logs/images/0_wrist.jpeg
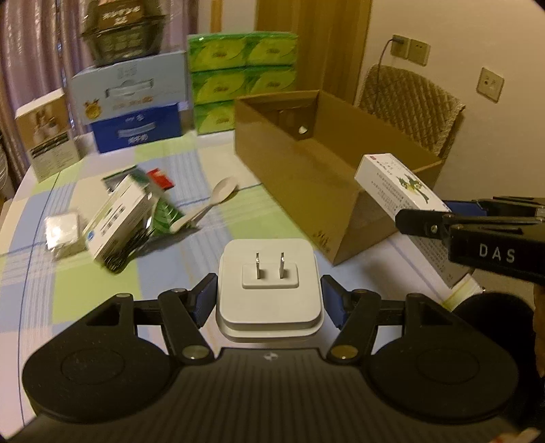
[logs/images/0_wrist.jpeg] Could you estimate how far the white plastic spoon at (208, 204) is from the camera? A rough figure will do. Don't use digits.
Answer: Forty-one centimetres
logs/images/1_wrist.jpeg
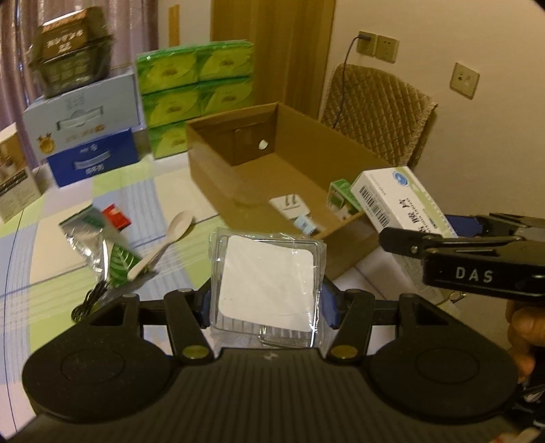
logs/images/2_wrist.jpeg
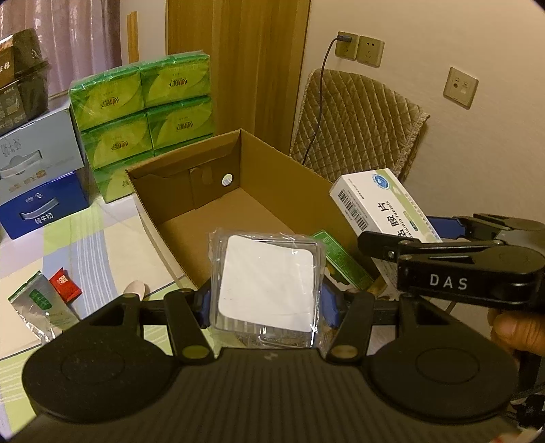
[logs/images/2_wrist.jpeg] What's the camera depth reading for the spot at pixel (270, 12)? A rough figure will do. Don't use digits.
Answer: Sixty centimetres
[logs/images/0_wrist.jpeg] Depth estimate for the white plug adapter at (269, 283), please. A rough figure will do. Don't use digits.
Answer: Thirteen centimetres
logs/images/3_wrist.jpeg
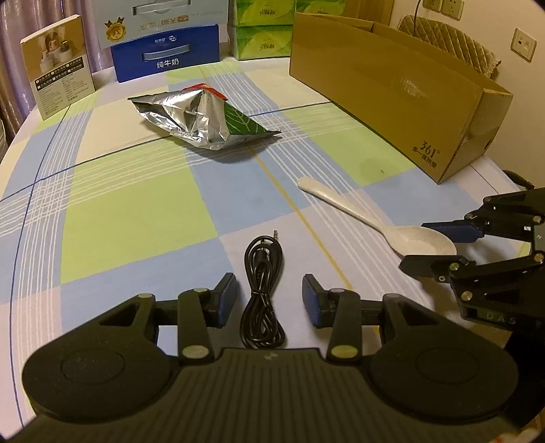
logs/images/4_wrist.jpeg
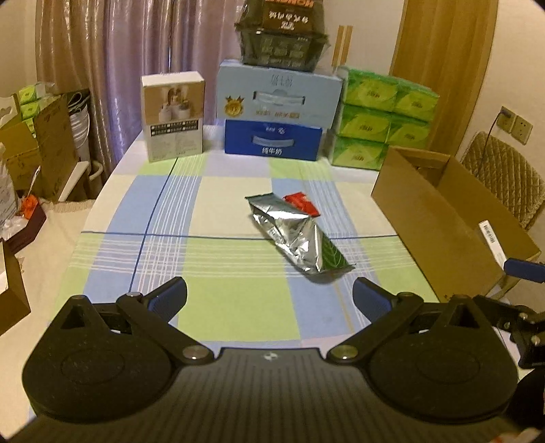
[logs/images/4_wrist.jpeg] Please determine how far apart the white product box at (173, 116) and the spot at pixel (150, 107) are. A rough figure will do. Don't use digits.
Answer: Six centimetres
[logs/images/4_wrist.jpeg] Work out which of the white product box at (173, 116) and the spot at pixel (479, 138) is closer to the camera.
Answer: The white product box at (173, 116)
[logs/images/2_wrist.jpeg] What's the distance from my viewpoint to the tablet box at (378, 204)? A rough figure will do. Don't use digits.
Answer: Nineteen centimetres
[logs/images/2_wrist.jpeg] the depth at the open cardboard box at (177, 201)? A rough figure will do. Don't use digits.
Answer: Forty-two centimetres
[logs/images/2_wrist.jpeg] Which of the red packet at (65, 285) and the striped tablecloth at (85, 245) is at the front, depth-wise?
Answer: The red packet
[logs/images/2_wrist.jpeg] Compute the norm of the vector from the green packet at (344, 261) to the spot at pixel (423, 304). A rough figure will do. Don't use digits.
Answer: Twenty-five centimetres
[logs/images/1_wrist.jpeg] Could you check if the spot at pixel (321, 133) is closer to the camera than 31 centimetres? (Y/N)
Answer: N
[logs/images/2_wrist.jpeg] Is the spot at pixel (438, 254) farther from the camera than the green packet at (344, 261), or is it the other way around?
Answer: The green packet at (344, 261)
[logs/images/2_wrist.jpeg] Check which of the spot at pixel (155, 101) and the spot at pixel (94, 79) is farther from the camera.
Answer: The spot at pixel (155, 101)
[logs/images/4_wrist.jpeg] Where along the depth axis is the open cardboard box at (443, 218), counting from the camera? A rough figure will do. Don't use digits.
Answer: Thirty-three centimetres
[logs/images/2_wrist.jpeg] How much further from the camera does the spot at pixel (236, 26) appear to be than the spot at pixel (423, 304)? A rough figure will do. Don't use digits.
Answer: Fifty centimetres
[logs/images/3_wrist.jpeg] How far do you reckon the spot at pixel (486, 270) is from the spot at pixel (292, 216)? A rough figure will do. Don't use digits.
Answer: Sixteen centimetres
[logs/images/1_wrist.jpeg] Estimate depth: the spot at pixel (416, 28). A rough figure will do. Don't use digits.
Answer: Fifty-four centimetres
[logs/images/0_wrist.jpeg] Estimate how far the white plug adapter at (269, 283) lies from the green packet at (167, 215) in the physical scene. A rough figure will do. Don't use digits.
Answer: Twenty-eight centimetres
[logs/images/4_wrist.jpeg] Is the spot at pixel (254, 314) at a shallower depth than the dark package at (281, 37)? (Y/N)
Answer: Y
